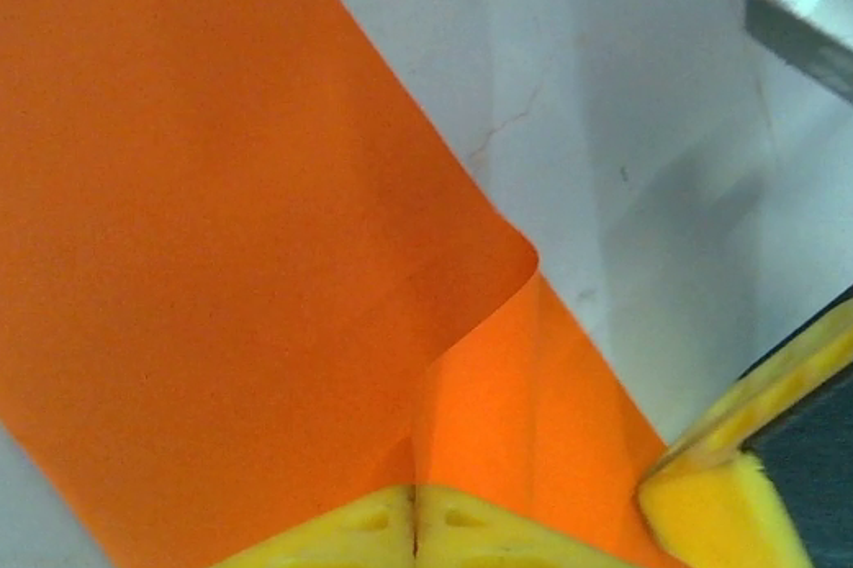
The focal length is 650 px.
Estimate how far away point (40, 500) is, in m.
0.098
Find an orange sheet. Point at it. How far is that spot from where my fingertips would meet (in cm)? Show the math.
Where the fingertips would meet: pixel (417, 520), depth ≈ 9.4 cm
Orange sheet: pixel (189, 239), depth ≈ 11.6 cm
Ahead = object depth − fingertip depth = 11.6 − 9.4 = 2.2 cm
Right of the fingertips ≈ -4.1 cm
Down from the fingertips ≈ -4.2 cm
Total distance = √(ahead² + right² + down²) = √(2.2² + (-4.1)² + (-4.2)²) = 6.3 cm
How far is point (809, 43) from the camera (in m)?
0.108
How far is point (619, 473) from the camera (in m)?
0.140
